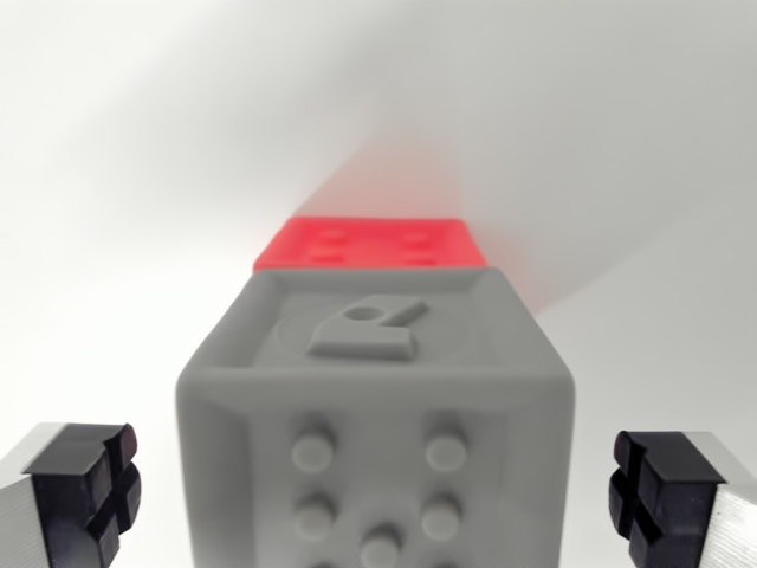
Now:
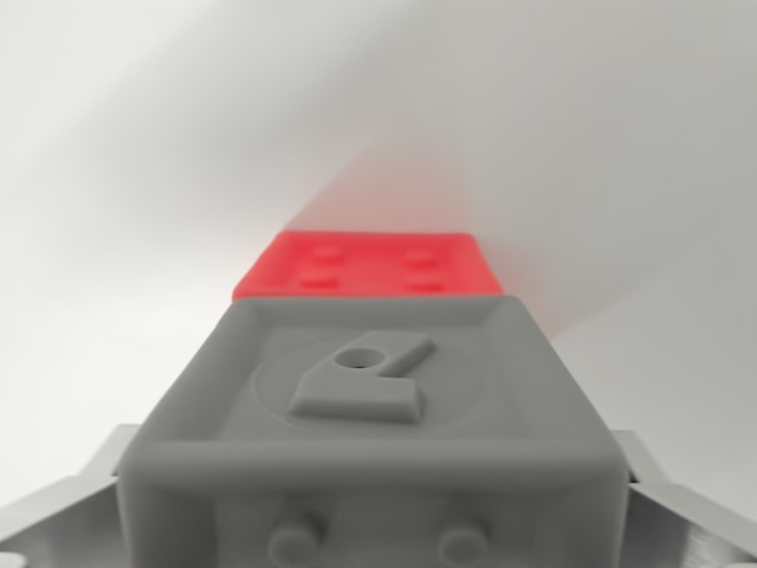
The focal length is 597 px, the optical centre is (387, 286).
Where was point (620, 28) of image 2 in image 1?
[595, 35]
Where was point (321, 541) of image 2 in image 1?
[334, 448]
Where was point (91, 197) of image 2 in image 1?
[120, 186]
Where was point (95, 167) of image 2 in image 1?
[124, 159]
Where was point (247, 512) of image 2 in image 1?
[275, 426]
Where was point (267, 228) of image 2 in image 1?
[279, 215]
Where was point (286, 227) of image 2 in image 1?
[295, 213]
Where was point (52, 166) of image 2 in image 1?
[85, 158]
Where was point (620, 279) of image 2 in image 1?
[597, 261]
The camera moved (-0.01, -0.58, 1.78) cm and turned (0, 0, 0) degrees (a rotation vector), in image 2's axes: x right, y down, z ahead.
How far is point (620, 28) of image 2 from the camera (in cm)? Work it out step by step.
Match in image 1: (595, 35)
Lens distortion: small
Corrected for the turn = (595, 35) rotated by (0, 0, 0) degrees = (595, 35)
Parallax in x = 595 − 620 = -25 px
Pixels from centre = 595 − 387 = 208 px
Depth = (focal length × move right − pixels from centre × move ahead) ÷ parallax = (597 × (-0.01) − 208 × 1.78) ÷ (-25) = (-5.97 − 370.24) ÷ (-25) = -376.21 ÷ (-25) = 15.0 cm
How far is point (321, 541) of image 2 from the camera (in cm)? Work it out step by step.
Match in image 1: (334, 448)
Lens distortion: small
Corrected for the turn = (334, 448) rotated by (0, 0, 0) degrees = (334, 448)
Parallax in y = 448 − 541 = -93 px
Pixels from centre = 448 − 286 = 162 px
Depth = (focal length × move down − pixels from centre × move ahead) ÷ parallax = (597 × (-0.58) − 162 × 1.78) ÷ (-93) = (-346.26 − 288.36) ÷ (-93) = -634.62 ÷ (-93) = 6.8 cm
